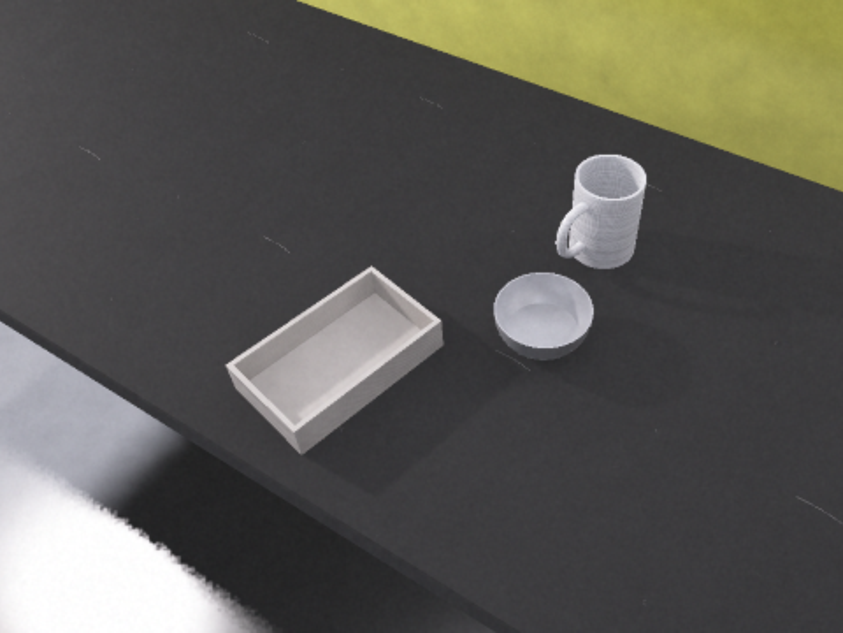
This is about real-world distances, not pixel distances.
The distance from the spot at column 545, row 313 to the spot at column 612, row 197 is 15.6 centimeters.
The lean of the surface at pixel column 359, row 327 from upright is 90°.
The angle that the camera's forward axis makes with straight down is 40°.
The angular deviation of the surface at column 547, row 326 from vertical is 90°.
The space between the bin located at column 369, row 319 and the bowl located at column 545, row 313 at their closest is 5.0 centimeters.
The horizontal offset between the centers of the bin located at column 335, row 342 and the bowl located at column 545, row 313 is 19.4 centimeters.
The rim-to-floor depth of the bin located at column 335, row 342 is 3.2 centimeters.
